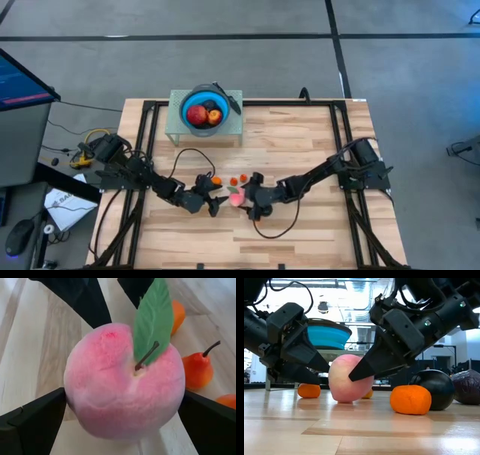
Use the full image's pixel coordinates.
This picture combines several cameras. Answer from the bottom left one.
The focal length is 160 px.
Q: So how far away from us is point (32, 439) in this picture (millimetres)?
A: 65
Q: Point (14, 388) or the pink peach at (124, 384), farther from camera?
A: point (14, 388)
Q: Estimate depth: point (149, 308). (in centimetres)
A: 8.3
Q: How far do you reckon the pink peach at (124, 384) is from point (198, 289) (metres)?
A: 0.243
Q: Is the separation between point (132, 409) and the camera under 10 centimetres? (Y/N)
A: Y
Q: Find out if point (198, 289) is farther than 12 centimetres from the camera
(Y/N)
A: Y
